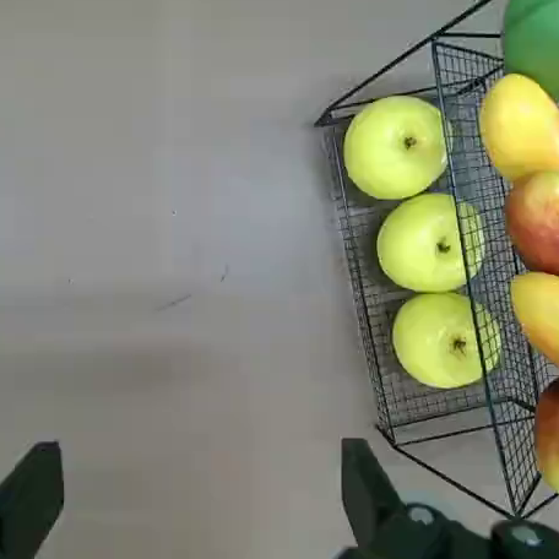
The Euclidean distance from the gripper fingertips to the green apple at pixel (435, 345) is 417 mm.
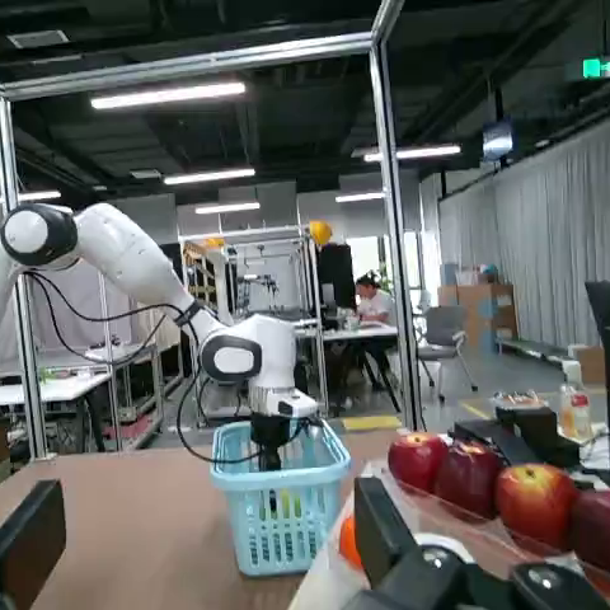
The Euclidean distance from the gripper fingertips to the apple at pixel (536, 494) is 439 mm.
